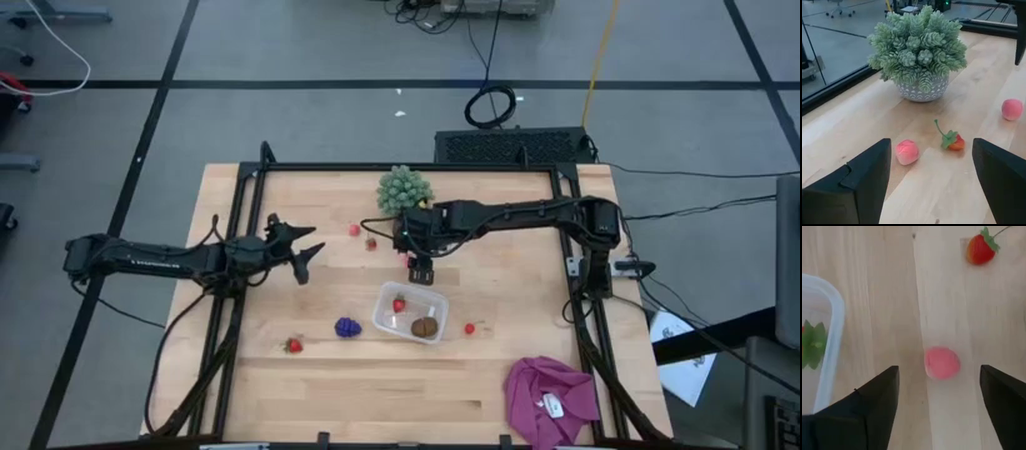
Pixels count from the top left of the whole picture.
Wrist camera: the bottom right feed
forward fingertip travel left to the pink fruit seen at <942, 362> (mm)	55
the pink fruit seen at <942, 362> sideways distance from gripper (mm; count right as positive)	8
